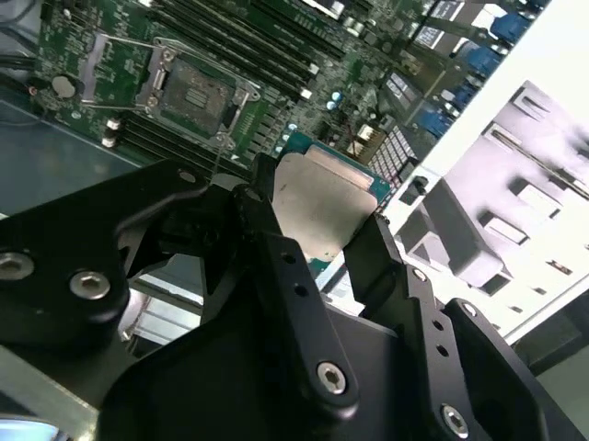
[request] Find the distance between the cpu located at (322, 197) and the camera. I need it in mm.
[reply] about 146 mm
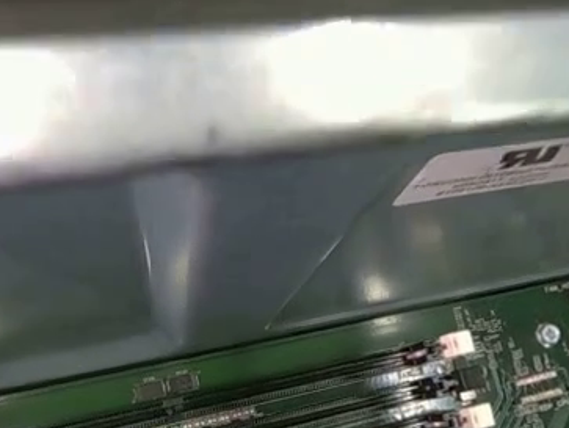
[request] Find the distance between the point at (439, 419) and the camera. I need it in mm.
[reply] about 171 mm
